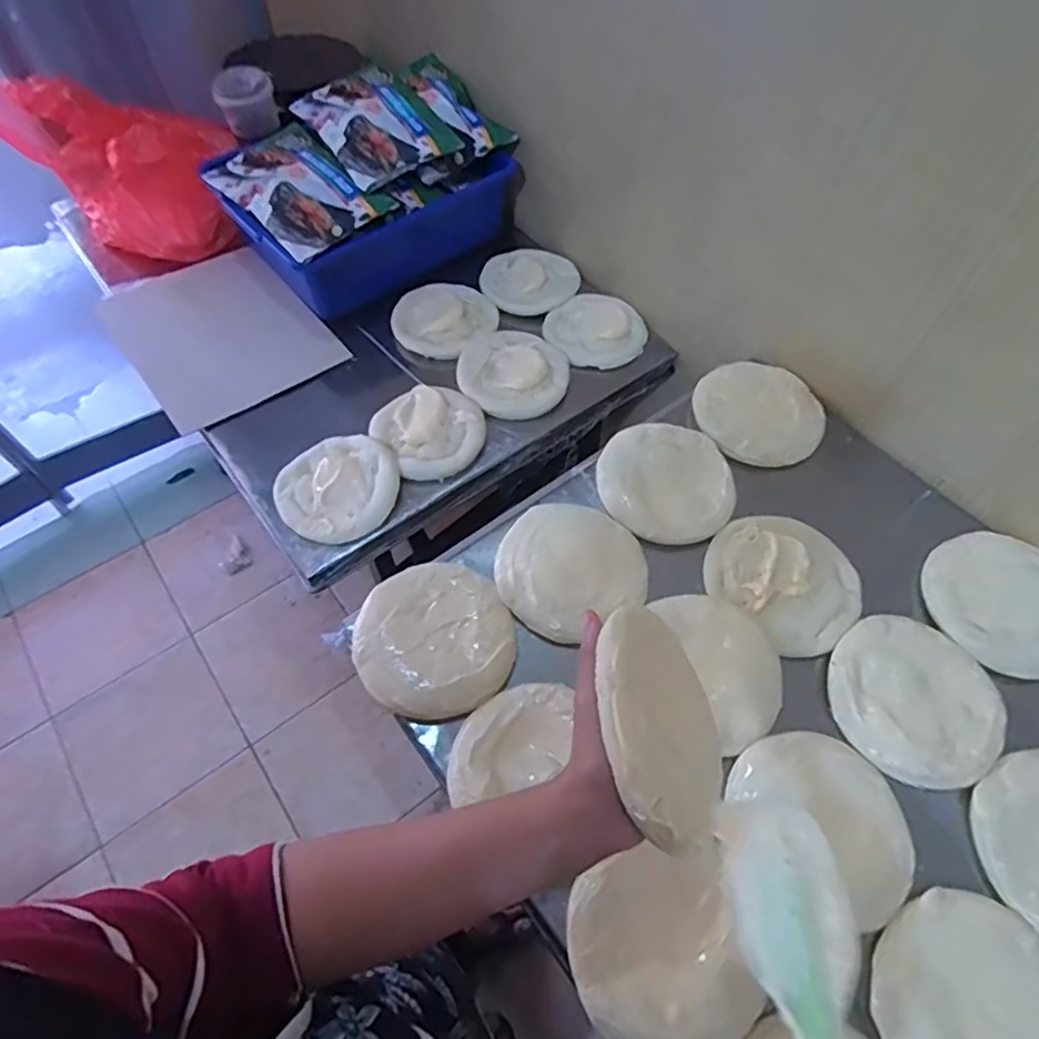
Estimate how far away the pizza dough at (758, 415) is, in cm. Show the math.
Endpoints: (693, 415), (826, 415)
Physical size ≈ 15.6 cm
Size in pixels = 826 - 693 = 133 px
Focal length ≈ 640 px
Depth = focal length × physical size / size in pixels = 640 × 15.6 / 133 = 75.1 cm
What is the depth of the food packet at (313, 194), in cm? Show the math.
Endpoints: (202, 172), (398, 206)
Physical size ≈ 27.8 cm
Size in pixels = √((398 - 202)² + (206 - 172)²) = 199 px
Depth = focal length × physical size / size in pixels = 640 × 27.8 / 199 = 89.4 cm
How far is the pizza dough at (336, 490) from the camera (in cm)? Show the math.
Endpoints: (272, 490), (400, 490)
Physical size ≈ 15.4 cm
Size in pixels = 400 - 272 = 128 px
Depth = focal length × physical size / size in pixels = 640 × 15.4 / 128 = 77.0 cm
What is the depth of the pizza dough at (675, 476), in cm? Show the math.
Endpoints: (595, 484), (734, 484)
Physical size ≈ 14.8 cm
Size in pixels = 734 - 595 = 139 px
Depth = focal length × physical size / size in pixels = 640 × 14.8 / 139 = 68.1 cm
